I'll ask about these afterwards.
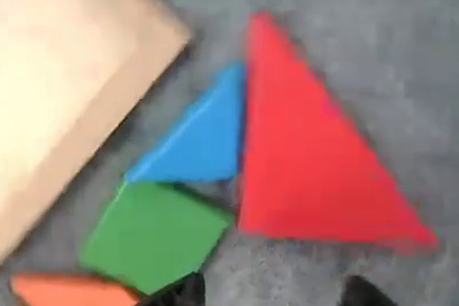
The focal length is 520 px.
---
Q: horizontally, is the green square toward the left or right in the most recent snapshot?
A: left
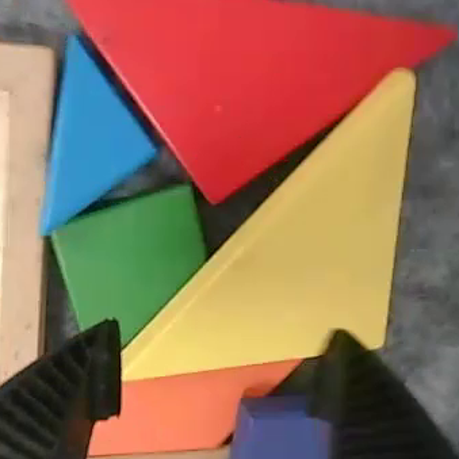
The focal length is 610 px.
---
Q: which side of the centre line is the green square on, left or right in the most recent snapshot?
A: left
